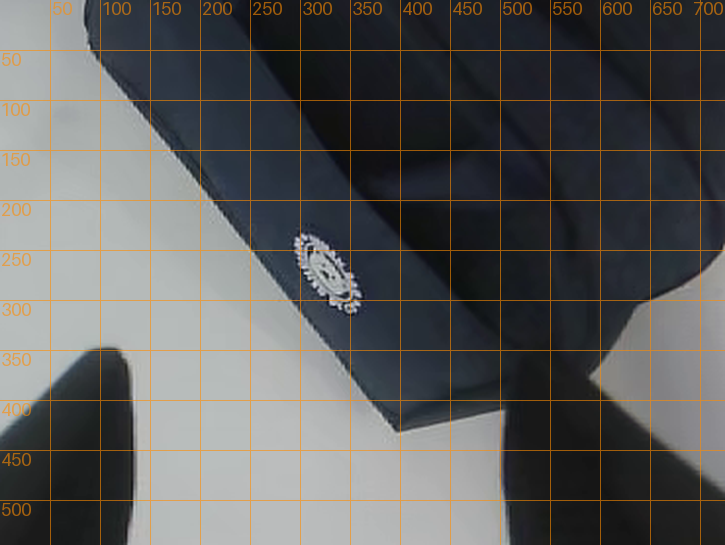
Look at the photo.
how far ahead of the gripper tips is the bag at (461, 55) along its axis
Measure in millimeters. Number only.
123
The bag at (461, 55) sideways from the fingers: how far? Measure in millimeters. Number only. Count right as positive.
+35
